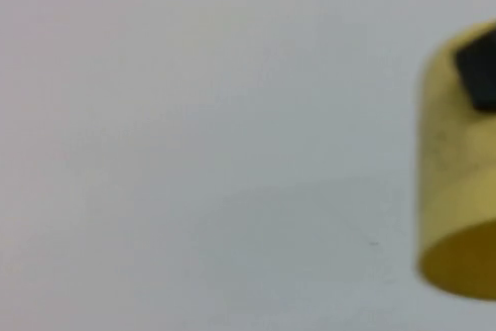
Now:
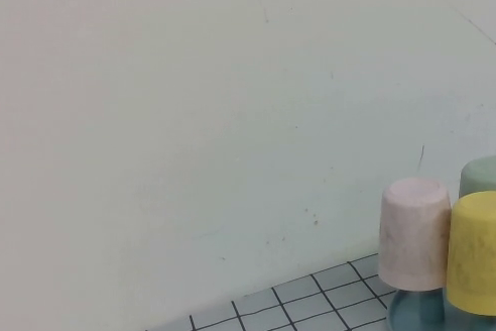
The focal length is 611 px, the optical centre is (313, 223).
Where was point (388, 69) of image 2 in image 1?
[259, 271]
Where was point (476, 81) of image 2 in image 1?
[359, 286]
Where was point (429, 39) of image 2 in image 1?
[307, 240]
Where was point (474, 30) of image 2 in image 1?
[355, 232]
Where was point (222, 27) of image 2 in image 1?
[42, 216]
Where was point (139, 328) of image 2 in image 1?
out of view
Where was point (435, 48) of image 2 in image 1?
[312, 250]
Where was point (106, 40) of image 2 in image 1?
out of view
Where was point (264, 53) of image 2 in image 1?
[100, 250]
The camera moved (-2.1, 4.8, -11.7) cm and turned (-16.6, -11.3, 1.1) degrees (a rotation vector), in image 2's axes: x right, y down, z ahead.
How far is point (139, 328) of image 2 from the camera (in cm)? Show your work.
Same point in image 1: out of view, so can't triangulate
Depth ≈ 63.7 cm
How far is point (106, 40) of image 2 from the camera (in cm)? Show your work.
Same point in image 1: out of view, so can't triangulate
Depth ≈ 52.4 cm
